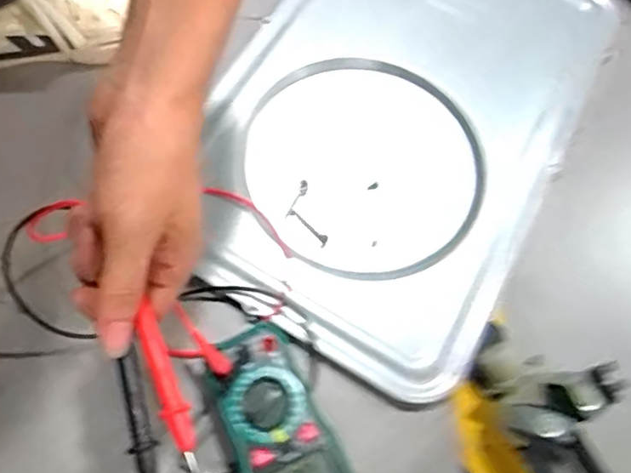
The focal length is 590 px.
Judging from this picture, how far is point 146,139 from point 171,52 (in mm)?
40

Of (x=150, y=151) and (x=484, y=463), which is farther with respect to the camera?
(x=484, y=463)

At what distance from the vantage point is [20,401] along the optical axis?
0.434m

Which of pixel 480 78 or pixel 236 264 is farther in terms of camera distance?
pixel 480 78

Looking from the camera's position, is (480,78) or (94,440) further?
(480,78)

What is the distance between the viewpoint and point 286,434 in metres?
0.404

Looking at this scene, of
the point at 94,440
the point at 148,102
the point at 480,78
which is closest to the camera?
the point at 148,102

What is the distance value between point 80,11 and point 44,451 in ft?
1.165

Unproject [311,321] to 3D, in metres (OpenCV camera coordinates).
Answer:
(-0.004, 0.063, 0.455)

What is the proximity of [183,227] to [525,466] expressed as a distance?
315mm

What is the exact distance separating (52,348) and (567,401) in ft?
1.186

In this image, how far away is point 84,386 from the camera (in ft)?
1.447

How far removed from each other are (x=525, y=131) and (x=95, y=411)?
1.447ft

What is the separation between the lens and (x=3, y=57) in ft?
1.635

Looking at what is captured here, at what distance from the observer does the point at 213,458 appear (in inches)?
16.93

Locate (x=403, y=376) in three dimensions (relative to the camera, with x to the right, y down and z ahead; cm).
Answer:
(6.3, 10.1, 45.3)

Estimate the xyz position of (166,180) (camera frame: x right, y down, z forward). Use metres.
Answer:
(-0.066, -0.025, 0.257)

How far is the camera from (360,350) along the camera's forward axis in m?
0.454

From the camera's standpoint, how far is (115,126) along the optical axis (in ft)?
0.823

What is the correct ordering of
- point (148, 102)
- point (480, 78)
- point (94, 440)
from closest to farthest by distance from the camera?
point (148, 102), point (94, 440), point (480, 78)

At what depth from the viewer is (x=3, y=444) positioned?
42.3 cm

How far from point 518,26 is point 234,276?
14.49 inches

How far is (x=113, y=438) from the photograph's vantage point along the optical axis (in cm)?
43.3
